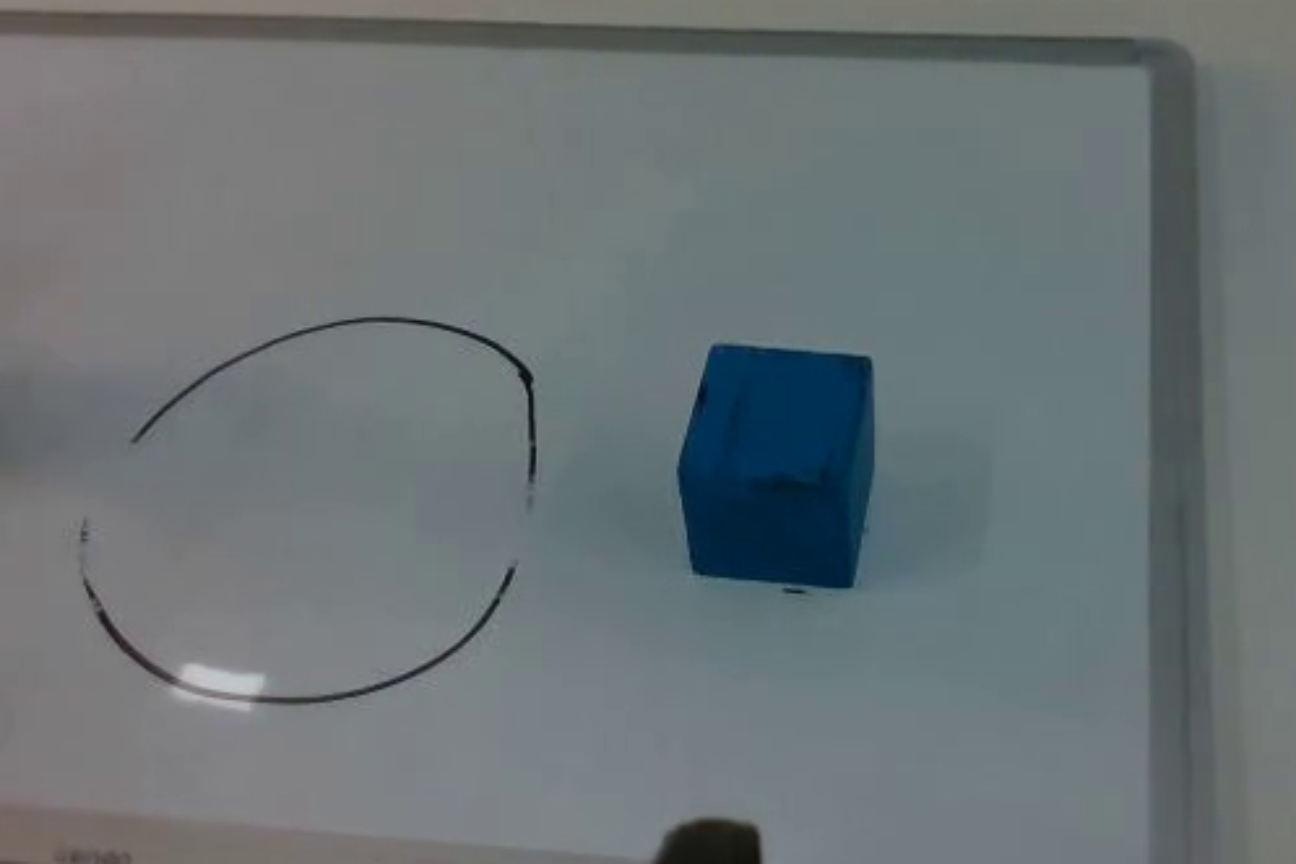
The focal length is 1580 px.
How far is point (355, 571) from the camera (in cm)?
47.9
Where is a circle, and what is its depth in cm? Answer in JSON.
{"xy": [300, 508], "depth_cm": 49.7}
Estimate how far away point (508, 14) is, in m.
0.677
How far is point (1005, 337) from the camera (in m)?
0.527
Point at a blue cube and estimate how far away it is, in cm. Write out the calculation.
Position in the image: (776, 464)
Edge pixels: (766, 582), (785, 349)
Size in pixels = √((785 - 766)² + (582 - 349)²) = 234 px
Physical size ≈ 6.8 cm
Distance = focal length × physical size / size in pixels = 1580 × 6.8 / 234 = 45.9 cm
